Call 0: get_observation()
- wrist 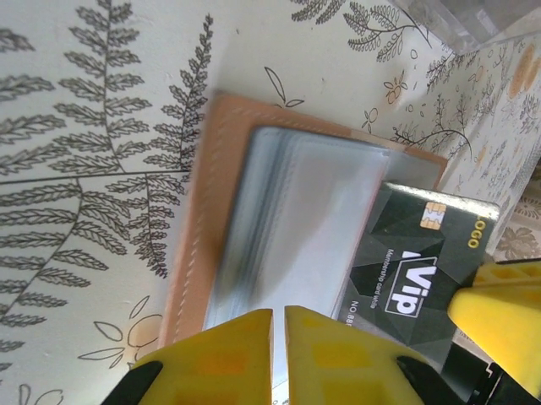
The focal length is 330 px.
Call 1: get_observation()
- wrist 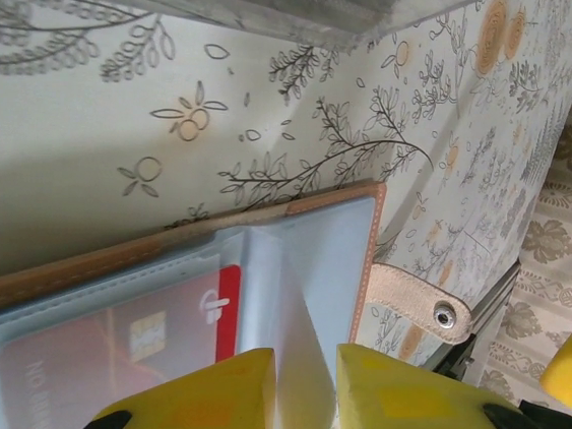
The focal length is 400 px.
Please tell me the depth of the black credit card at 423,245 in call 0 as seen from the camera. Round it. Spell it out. Thirteen centimetres.
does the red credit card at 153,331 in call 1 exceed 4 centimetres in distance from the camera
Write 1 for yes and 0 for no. 1
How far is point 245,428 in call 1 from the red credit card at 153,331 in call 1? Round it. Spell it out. Four centimetres.
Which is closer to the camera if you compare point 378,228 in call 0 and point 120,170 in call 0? Point 120,170 in call 0.
